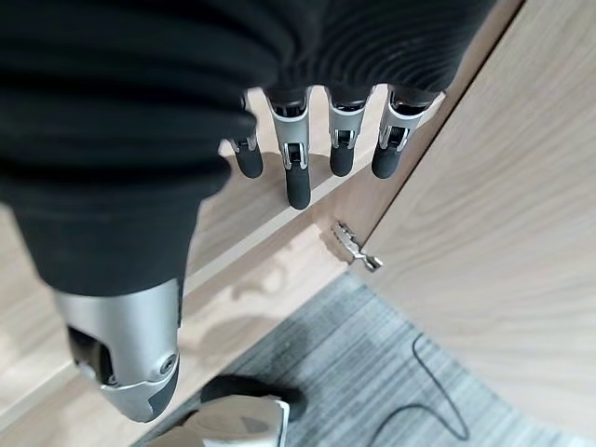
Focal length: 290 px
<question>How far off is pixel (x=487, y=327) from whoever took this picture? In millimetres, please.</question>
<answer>Estimated at 384 millimetres.</answer>
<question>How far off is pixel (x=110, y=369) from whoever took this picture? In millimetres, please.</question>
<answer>Estimated at 80 millimetres.</answer>
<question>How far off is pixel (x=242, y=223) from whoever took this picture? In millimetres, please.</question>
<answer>Estimated at 153 millimetres.</answer>
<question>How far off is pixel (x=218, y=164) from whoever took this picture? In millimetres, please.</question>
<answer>Estimated at 62 millimetres.</answer>
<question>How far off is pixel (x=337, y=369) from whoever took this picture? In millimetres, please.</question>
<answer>Estimated at 565 millimetres.</answer>
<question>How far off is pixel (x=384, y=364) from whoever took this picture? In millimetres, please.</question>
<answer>Estimated at 576 millimetres.</answer>
